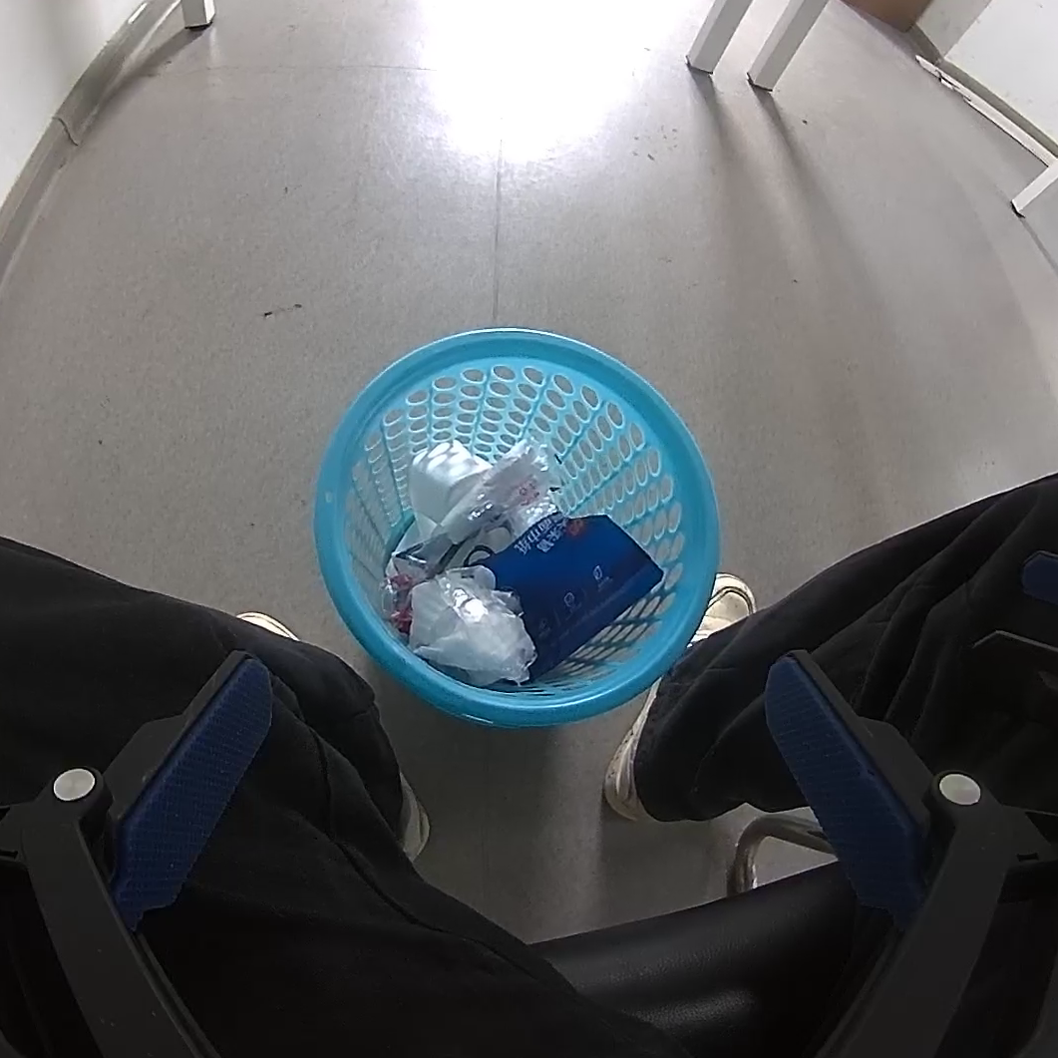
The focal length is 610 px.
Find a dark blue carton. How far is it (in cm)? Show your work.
Position in the image: (578, 581)
Opposite edges: (527, 528), (602, 630)
Span in pixels = √((602 − 527)² + (630 − 528)²) = 127 px
Real span ≈ 9.2 cm
Distance from the camera = focal length × real span / span in pixels = 610 × 9.2 / 127 = 44.2 cm
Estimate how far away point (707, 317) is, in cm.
77.0
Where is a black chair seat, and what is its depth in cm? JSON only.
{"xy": [689, 948], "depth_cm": 18.6}
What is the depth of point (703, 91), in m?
0.957
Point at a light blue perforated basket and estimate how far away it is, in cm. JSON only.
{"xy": [632, 422], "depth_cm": 44.2}
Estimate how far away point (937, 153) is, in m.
1.159
